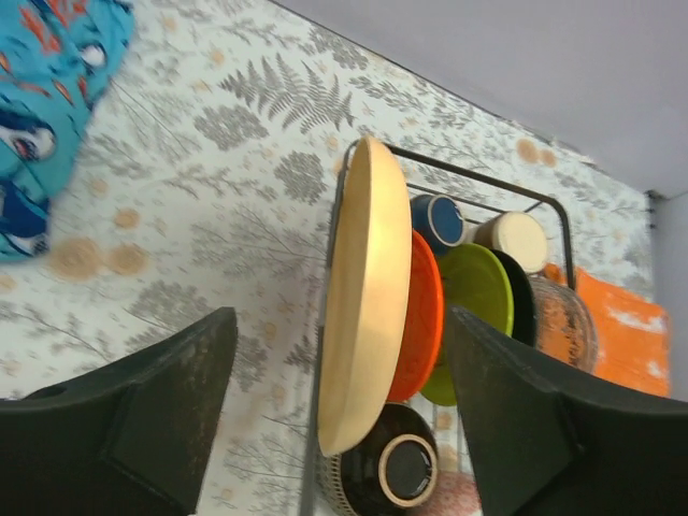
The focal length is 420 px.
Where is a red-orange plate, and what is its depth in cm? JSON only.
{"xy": [421, 339], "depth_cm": 30.1}
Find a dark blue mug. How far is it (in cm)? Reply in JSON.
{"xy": [435, 214], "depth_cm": 38.2}
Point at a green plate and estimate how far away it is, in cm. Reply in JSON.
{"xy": [476, 284], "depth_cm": 36.7}
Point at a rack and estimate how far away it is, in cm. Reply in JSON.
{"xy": [541, 199], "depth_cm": 43.1}
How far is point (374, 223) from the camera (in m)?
0.186
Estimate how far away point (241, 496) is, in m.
0.360
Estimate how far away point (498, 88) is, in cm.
59.2
